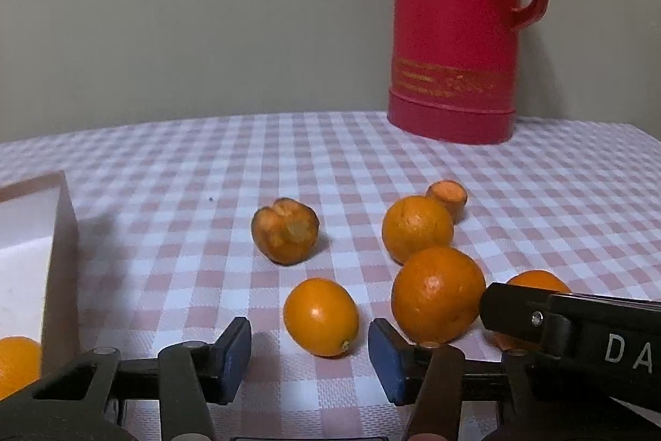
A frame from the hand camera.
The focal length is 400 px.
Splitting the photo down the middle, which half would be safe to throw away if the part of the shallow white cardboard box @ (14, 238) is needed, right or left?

Right.

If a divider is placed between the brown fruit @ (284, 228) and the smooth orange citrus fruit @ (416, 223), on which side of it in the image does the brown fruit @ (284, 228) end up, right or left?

Left.

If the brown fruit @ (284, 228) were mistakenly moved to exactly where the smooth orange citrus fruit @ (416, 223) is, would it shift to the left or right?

Right.

